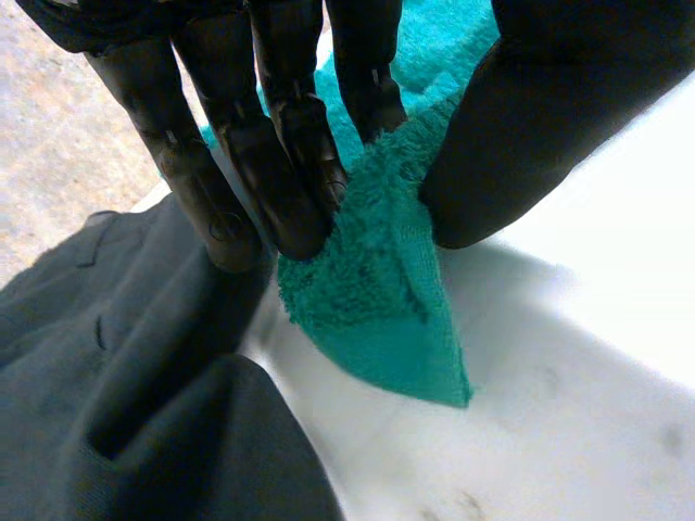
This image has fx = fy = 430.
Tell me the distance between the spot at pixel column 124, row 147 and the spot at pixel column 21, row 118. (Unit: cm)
approx. 10.7 centimeters
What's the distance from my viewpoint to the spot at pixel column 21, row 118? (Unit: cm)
approx. 48.3 centimeters
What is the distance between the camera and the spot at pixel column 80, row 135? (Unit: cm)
approx. 51.5 centimeters
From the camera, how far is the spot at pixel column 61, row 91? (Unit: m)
approx. 0.493 meters
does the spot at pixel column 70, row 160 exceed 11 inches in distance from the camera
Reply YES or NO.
YES
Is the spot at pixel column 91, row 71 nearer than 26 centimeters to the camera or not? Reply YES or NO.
NO
